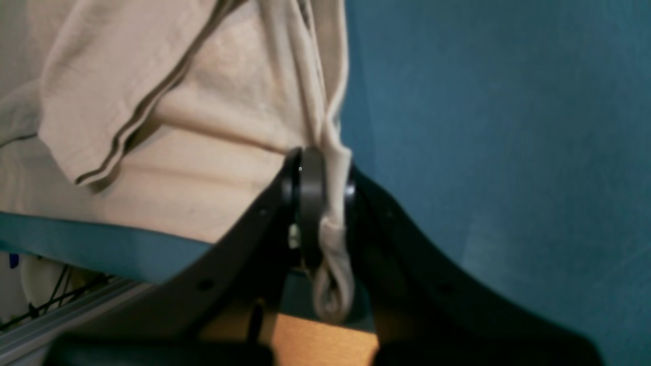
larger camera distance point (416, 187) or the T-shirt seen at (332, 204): point (416, 187)
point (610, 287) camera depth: 9 cm
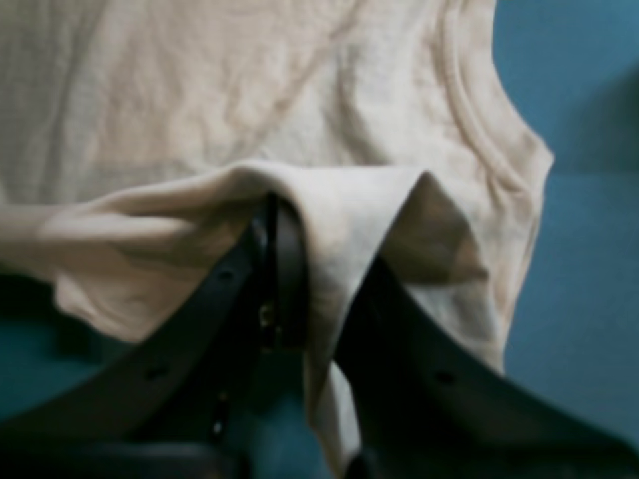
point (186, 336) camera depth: 6 cm
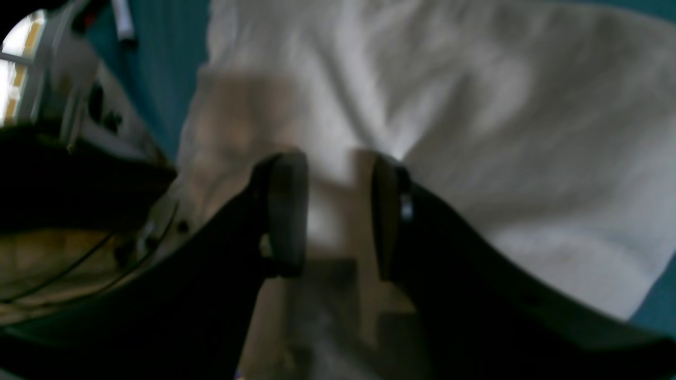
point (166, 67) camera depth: 25 cm
